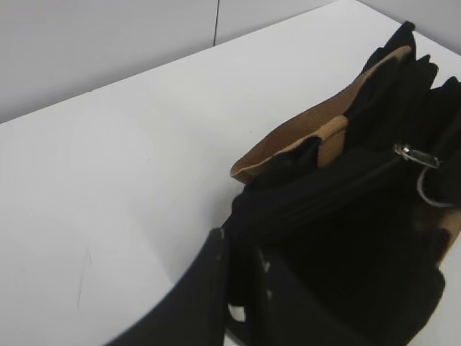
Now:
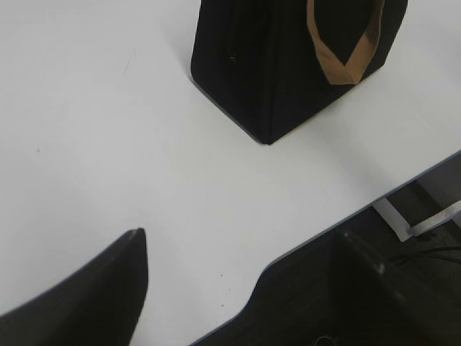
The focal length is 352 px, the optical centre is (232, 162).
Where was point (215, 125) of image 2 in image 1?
hidden
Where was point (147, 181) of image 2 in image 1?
out of view
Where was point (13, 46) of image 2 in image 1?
out of view
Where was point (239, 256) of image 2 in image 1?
out of view
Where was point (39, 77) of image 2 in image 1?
out of view
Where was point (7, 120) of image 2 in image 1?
out of view
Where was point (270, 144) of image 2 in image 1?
out of view
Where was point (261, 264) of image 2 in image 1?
out of view
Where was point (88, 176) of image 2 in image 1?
out of view
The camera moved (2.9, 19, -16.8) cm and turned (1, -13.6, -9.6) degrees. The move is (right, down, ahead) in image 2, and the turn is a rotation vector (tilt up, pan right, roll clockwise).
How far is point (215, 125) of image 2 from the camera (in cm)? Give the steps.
Same point in image 1: hidden, so can't triangulate
Depth ≈ 46.1 cm
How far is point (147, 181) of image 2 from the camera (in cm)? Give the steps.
Same point in image 1: out of view, so can't triangulate
Depth ≈ 40.3 cm
